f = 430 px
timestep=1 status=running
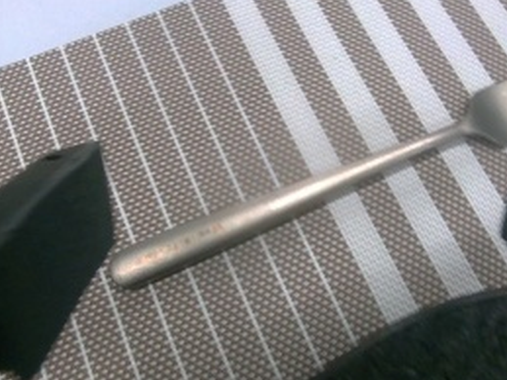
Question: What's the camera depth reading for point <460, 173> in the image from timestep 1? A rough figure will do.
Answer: 14 centimetres

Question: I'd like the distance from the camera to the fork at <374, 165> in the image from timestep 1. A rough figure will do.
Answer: 14 centimetres

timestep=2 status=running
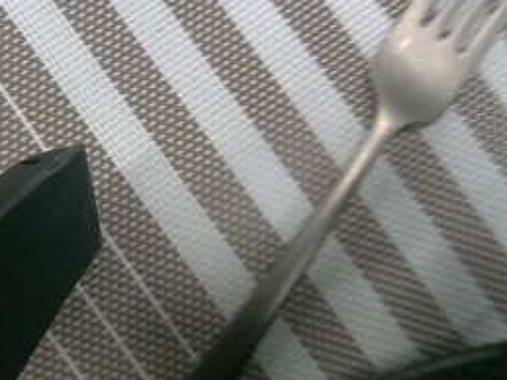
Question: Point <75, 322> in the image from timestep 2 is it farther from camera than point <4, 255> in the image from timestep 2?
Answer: Yes

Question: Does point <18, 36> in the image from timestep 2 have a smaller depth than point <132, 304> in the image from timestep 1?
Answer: Yes

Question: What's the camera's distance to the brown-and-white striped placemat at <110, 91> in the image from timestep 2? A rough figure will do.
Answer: 11 centimetres

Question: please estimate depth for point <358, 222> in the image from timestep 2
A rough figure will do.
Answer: 11 centimetres

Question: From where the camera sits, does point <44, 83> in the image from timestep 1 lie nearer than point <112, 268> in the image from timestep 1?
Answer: No

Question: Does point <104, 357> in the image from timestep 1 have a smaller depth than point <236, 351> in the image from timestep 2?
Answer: No

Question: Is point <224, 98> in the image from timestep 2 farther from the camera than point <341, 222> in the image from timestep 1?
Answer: No

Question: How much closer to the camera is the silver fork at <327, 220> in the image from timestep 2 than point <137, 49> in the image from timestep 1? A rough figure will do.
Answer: 5 centimetres

